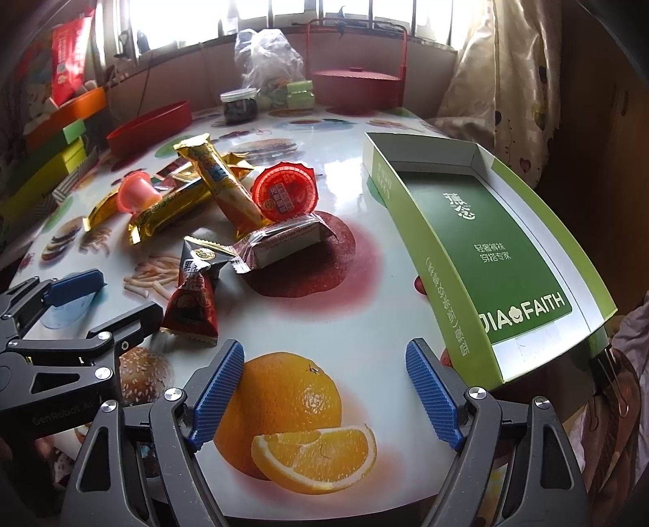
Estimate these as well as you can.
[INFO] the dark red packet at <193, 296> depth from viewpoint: 12.1 centimeters.
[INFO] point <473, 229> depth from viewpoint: 17.7 centimeters.
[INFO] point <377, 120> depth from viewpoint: 36.7 centimeters.
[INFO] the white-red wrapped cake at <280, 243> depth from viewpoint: 15.1 centimeters.
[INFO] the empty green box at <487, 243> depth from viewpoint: 16.7 centimeters.
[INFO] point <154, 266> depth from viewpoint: 16.0 centimeters.
